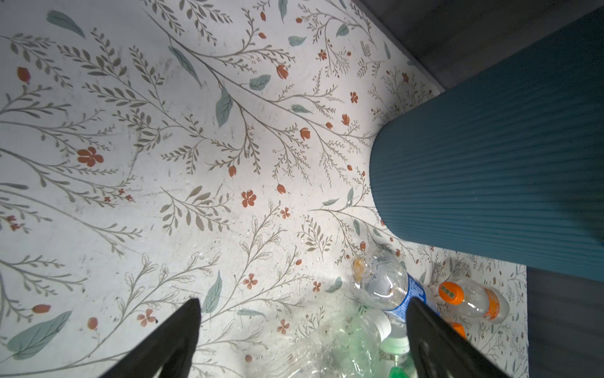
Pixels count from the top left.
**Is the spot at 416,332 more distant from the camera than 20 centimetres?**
no

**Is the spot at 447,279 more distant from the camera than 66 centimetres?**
no

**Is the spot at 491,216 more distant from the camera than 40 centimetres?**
no

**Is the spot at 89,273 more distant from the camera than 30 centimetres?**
no

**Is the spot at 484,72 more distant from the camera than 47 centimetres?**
no

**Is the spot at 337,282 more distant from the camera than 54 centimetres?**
no

